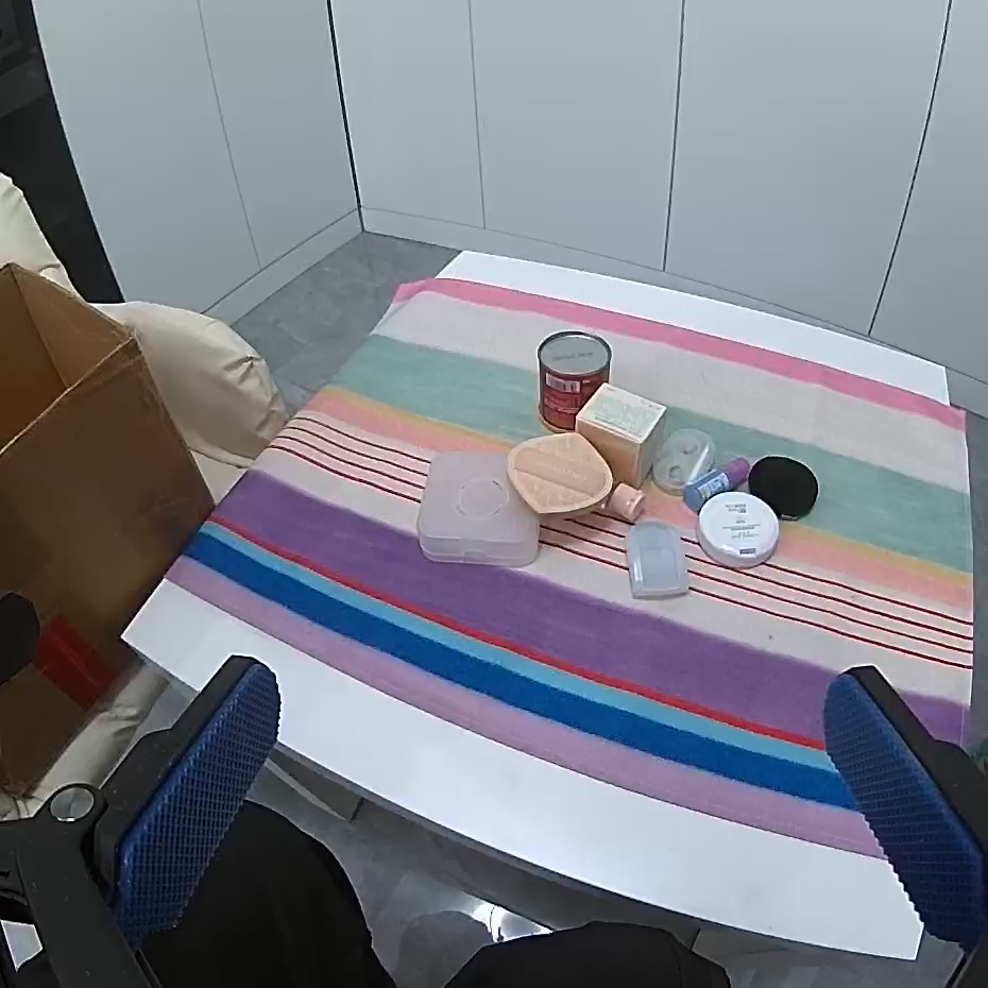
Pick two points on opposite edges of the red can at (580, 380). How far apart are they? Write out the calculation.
Actual size: about 4.9 cm
Endpoints: (540, 380), (607, 380)
Size in the image = 607 - 540 = 67 px
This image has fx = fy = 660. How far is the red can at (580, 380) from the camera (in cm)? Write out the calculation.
Distance from the camera = focal length * actual size / size in the image = 660 * 4.9 / 67 = 48.3 cm
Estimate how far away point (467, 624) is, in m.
0.40
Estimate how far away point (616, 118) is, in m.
1.19
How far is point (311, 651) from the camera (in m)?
0.39
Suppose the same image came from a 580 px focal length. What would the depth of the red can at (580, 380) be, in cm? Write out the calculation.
Distance from the camera = focal length * actual size / size in the image = 580 * 4.9 / 67 = 42.4 cm
